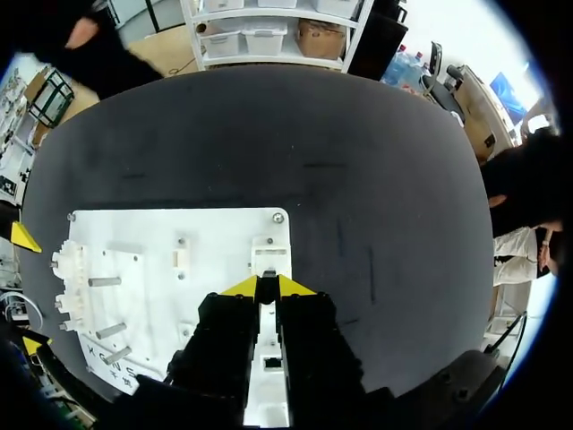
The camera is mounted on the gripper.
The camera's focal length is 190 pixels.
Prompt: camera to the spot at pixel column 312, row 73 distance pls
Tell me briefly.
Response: Approximately 8.9 inches.

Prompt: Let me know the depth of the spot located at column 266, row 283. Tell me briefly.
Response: 4.0 inches, roughly.

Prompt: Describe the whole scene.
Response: A wide-angle view looks down on a dark, rounded table with a white board holding metal pegs and white parts, and a black gripper reaching over it. Around the table are shelves with plastic bins, a cluttered workspace and parts of people at the edges.

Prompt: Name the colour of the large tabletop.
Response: Dark grey

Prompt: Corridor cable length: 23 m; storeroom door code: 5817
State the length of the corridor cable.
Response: 23 m

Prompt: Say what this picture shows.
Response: A gripper with yellow-tipped fingers is over a white board with attached parts on a dark table.

